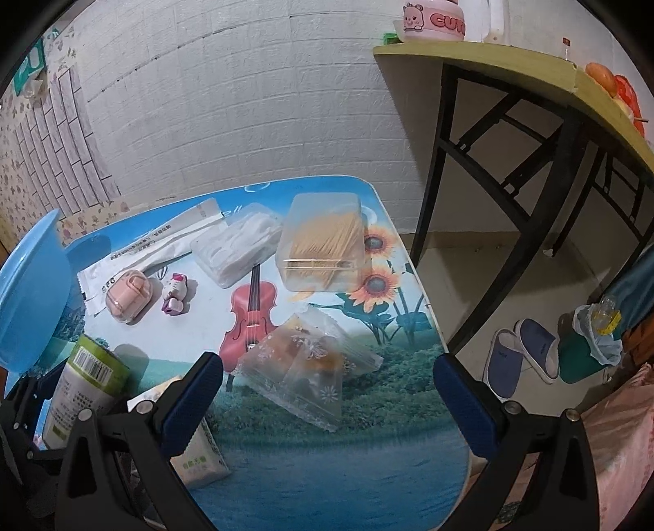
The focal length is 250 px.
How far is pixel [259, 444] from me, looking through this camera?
4.4 inches
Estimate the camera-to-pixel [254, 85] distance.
19.1 inches
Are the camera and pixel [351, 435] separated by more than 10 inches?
no
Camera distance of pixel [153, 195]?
27.1 inches
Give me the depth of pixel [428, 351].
5.7 inches
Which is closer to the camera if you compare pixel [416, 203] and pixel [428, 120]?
pixel [428, 120]
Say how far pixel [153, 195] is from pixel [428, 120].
36.9 inches
